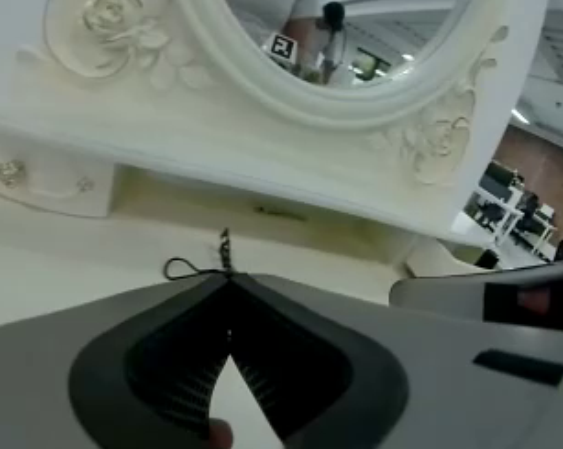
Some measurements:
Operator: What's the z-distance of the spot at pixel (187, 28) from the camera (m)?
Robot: 0.235 m
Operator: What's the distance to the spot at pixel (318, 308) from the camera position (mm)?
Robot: 92 mm
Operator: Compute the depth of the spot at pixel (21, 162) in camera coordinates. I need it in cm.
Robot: 17.1 cm
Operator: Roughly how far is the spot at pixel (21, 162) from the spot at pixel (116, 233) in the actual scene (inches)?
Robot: 4.3 in
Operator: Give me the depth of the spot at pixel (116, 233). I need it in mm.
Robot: 241 mm
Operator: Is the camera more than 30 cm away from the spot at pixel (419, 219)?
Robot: yep
